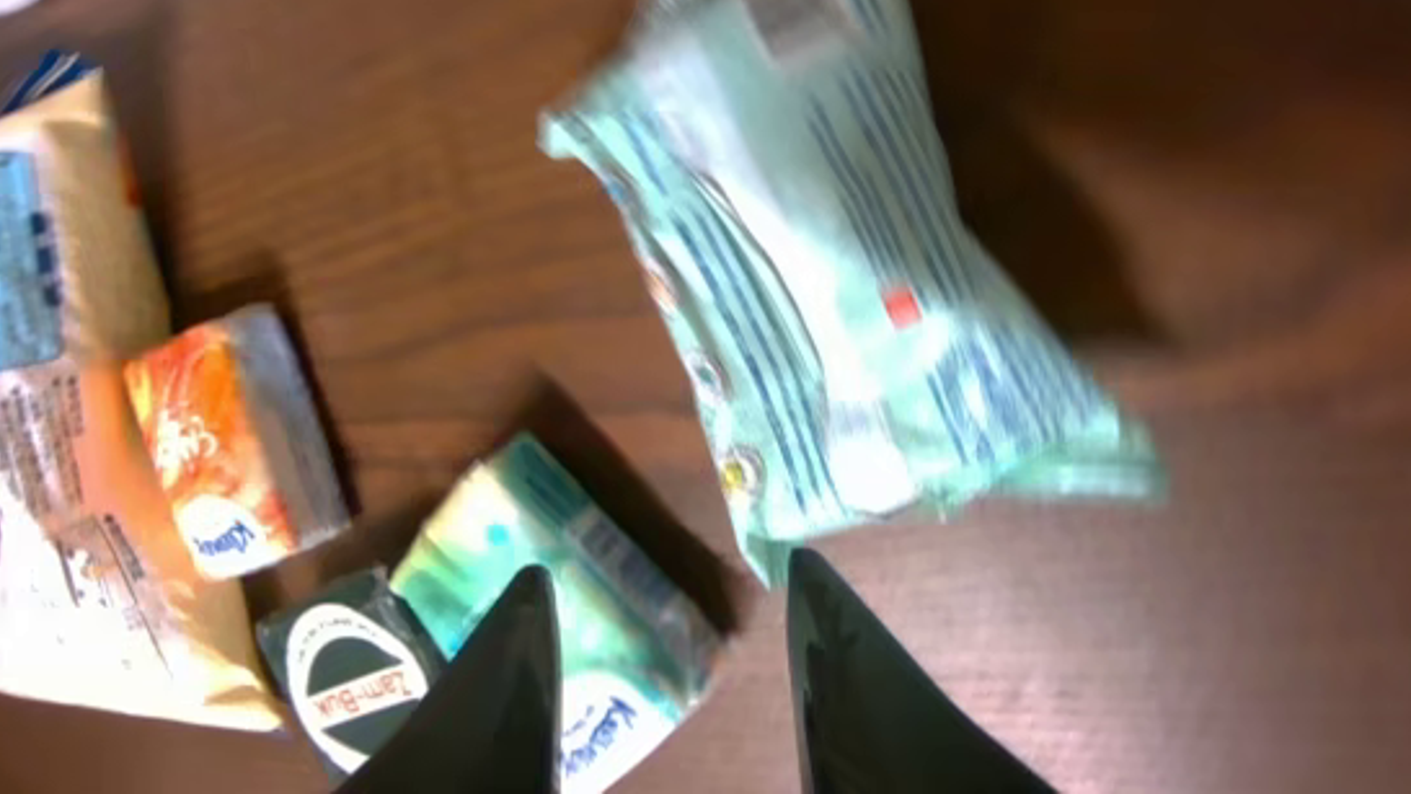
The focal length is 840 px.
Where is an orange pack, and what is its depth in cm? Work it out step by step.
Location: (220, 391)
Endpoints: (194, 330), (280, 557)
Span in the image = sqrt((280 - 194)**2 + (557 - 330)**2) = 243 px
Physical span ~ 6.9 cm
Distance = focal length * physical span / span in the image = 840 * 6.9 / 243 = 23.9 cm
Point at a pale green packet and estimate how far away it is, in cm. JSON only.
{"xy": [898, 394], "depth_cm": 13.8}
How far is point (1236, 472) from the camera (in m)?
0.15
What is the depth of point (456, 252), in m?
0.22
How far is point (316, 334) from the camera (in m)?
0.25
